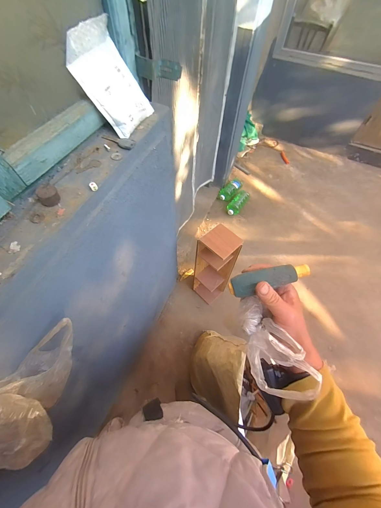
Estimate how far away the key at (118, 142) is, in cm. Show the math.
Edges: (101, 137), (135, 142)
Real size ≈ 7.5 cm
Size in pixels = sqrt((135 - 101)^2 + (142 - 137)^2) = 34 px
Focal length ≈ 220 px
Depth = focal length * real size / size in pixels = 220 * 7.5 / 34 = 48.5 cm
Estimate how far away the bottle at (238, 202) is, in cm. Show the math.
Edges: (245, 191), (228, 215)
Real size ≈ 23.3 cm
Size in pixels = sqrt((245 - 228)^2 + (215 - 191)^2) = 29 px
Depth = focal length * real size / size in pixels = 220 * 23.3 / 29 = 176.8 cm
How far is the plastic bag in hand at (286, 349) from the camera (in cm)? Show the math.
Edges: (242, 300), (312, 400)
Real size ≈ 16.2 cm
Size in pixels = sqrt((312 - 242)^2 + (400 - 300)^2) = 122 px
Depth = focal length * real size / size in pixels = 220 * 16.2 / 122 = 29.2 cm
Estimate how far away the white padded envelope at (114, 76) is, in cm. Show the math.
Edges: (77, 25), (130, 135)
Real size ≈ 25.3 cm
Size in pixels = sqrt((130 - 77)^2 + (135 - 25)^2) = 122 px
Depth = focal length * real size / size in pixels = 220 * 25.3 / 122 = 45.6 cm
